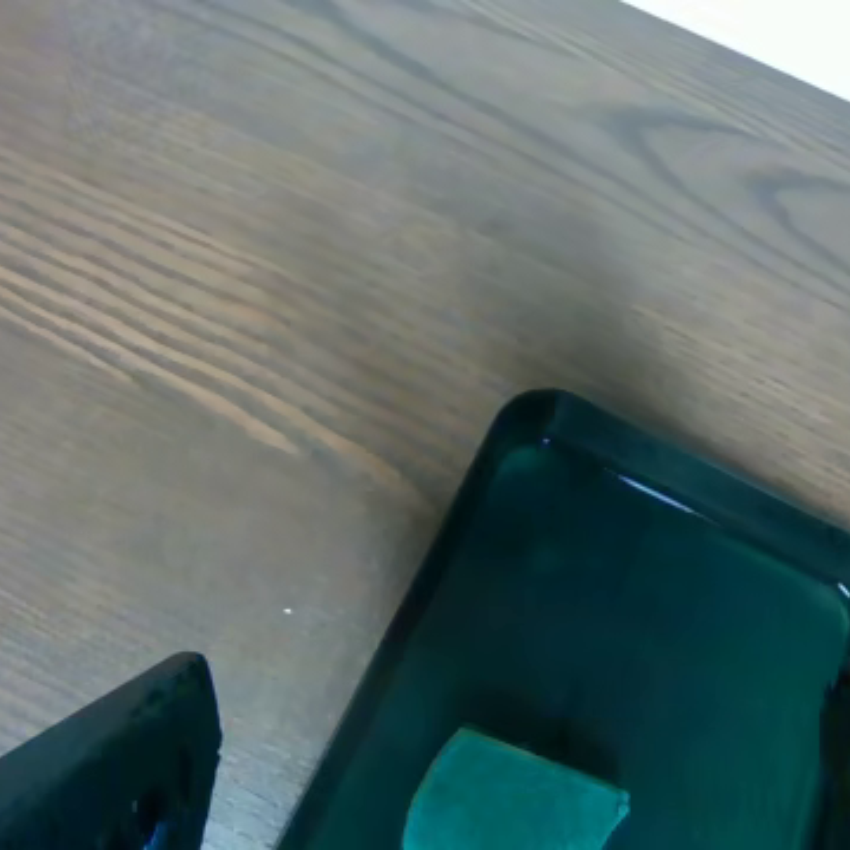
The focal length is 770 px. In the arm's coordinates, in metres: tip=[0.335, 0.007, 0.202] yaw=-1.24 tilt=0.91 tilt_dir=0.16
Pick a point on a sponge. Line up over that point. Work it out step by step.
Sponge: pixel (522, 811)
Going straight down, the gripper lands at: (401, 751)
Gap right in the picture ≈ 0.038 m
Gap up in the picture ≈ -0.018 m
Picture right, in the arm's axes = (cos(yaw), sin(yaw)) = (cos(-1.24), sin(-1.24)) = (0.325, -0.946)
Picture up, in the arm's axes = (-sin(yaw), cos(yaw)) = (0.946, 0.325)
Move = gap right · picture right + gap up · picture up = 0.038 · (0.325, -0.946) + (-0.018) · (0.946, 0.325) = (-0.005, -0.042) m
New position = tip + move = (0.335, 0.007) + (-0.005, -0.042) = (0.330, -0.035) m
Distance to move = √((-0.005)² + (-0.042)²) = 0.042 m
Lined up to begin with (within 0.02 m)? 0.042 ≥ 0.02, so no
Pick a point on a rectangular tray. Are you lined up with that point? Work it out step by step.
Rectangular tray: pixel (707, 593)
Going straight down, the gripper lands at: (401, 751)
Gap right in the picture ≈ 0.123 m
Gap up in the picture ≈ 0.063 m
Picture right, in the arm's axes = (cos(yaw), sin(yaw)) = (cos(-1.24), sin(-1.24)) = (0.325, -0.946)
Picture up, in the arm's axes = (-sin(yaw), cos(yaw)) = (0.946, 0.325)
Move = gap right · picture right + gap up · picture up = 0.123 · (0.325, -0.946) + 0.063 · (0.946, 0.325) = (0.100, -0.096) m
New position = tip + move = (0.335, 0.007) + (0.100, -0.096) = (0.435, -0.089) m
Distance to move = √(0.100² + (-0.096)²) = 0.139 m
Lined up (within 0.02 m)? 0.139 ≥ 0.02, so no
